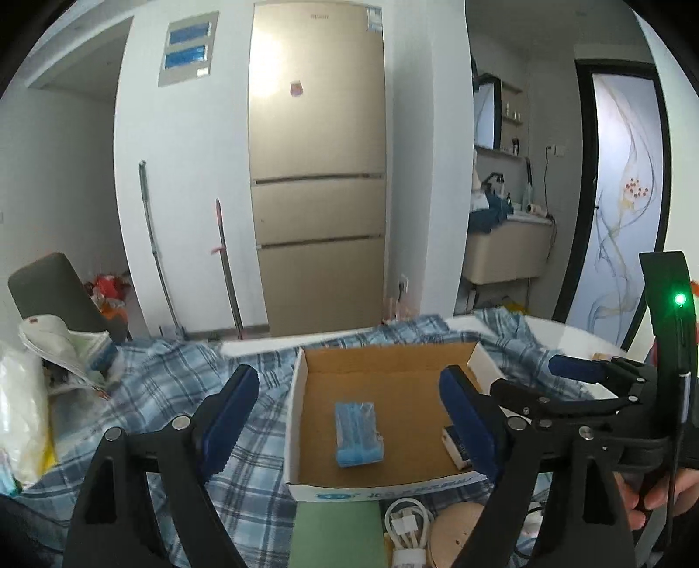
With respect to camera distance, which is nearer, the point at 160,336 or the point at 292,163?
the point at 292,163

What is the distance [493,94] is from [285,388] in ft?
7.379

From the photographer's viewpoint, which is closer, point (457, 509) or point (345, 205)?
point (457, 509)

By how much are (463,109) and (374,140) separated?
544 millimetres

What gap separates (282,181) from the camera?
2.966 ft

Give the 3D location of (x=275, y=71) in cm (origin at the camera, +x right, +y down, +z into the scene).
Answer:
(-27.0, -81.6, 69.7)

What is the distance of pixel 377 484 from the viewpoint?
0.202 m

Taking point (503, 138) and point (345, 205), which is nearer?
point (345, 205)

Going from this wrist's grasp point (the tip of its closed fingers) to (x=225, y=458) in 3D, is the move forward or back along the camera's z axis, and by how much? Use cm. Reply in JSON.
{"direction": "back", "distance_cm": 5.6}

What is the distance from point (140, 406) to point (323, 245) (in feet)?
2.931

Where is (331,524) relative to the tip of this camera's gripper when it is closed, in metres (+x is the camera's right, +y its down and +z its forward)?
(-0.014, 0.146, 0.023)

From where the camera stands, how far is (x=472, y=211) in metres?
1.267

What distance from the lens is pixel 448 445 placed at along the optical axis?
0.228 meters

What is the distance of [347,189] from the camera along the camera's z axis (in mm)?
976

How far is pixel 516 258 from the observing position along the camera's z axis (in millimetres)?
1416

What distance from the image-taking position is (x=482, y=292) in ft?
6.729

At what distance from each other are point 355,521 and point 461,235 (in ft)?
4.429

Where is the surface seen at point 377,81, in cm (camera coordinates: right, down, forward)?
(10.9, -83.2, 79.8)

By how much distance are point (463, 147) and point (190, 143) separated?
1432 millimetres

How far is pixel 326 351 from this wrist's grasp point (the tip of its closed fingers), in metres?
0.205

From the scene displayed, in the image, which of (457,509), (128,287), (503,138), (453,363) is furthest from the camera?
(128,287)

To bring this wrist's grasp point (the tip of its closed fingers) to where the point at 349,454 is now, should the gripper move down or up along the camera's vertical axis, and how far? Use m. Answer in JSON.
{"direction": "down", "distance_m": 0.107}

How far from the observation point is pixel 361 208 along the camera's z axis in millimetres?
1020

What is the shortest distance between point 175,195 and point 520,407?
5.437ft

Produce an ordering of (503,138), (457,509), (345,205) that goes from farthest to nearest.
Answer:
1. (503,138)
2. (345,205)
3. (457,509)

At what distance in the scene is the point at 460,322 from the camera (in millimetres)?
474

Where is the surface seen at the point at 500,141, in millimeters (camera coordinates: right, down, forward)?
(1111, -1135, 1518)
